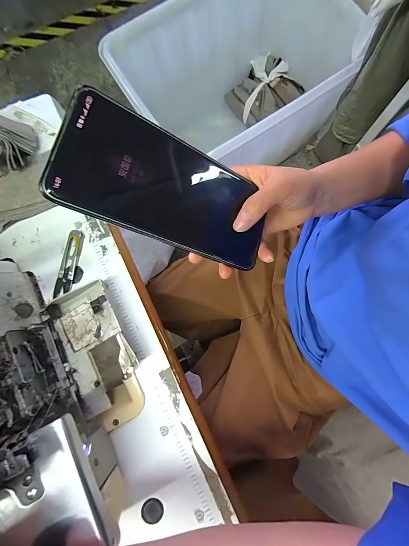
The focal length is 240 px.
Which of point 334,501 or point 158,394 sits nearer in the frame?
point 158,394

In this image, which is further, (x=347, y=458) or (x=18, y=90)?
(x=18, y=90)

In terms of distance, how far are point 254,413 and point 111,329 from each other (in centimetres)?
31.4

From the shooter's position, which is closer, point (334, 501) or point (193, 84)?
point (334, 501)

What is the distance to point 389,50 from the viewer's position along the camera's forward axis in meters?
0.573

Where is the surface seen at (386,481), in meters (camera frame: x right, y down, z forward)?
(0.378, 0.429, 0.474)

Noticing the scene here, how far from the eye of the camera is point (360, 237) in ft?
0.959

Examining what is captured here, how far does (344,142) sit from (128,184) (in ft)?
3.360

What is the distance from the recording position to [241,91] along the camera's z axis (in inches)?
43.51

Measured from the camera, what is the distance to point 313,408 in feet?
1.431

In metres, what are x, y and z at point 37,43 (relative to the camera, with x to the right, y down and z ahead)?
(-0.862, -1.201, 1.311)

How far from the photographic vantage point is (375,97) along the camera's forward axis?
69.6cm

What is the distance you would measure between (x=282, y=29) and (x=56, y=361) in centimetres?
123.4

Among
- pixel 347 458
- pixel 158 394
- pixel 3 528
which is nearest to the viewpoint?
pixel 3 528

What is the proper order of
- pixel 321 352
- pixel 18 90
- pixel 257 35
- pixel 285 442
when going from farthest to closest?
pixel 18 90
pixel 257 35
pixel 285 442
pixel 321 352

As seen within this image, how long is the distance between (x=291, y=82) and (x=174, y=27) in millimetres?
525

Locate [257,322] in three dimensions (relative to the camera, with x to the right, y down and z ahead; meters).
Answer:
(0.103, 0.092, 0.444)

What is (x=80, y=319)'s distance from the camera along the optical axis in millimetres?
325

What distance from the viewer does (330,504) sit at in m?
0.551

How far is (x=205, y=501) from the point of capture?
292 millimetres

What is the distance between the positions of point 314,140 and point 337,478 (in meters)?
1.280

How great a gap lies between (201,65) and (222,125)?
0.829 feet

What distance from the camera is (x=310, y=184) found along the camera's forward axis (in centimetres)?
21.0
